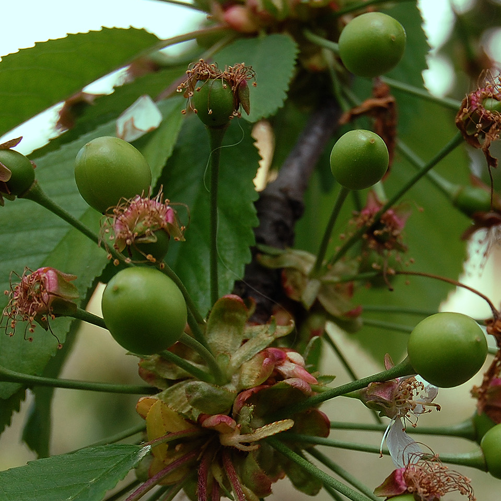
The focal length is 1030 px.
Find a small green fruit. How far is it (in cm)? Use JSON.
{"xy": [447, 349], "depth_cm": 10.4}
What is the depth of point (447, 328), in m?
0.104
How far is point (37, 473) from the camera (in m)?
0.109
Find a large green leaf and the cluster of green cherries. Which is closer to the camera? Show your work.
Large green leaf: pixel (197, 201), depth ≈ 14.0 cm
Cluster of green cherries: pixel (163, 324), depth ≈ 10.0 cm
Compare the depths: 10.0 < 14.0
Answer: cluster of green cherries
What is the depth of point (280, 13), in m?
0.156
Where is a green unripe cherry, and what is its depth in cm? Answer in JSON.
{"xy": [143, 310], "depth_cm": 9.9}
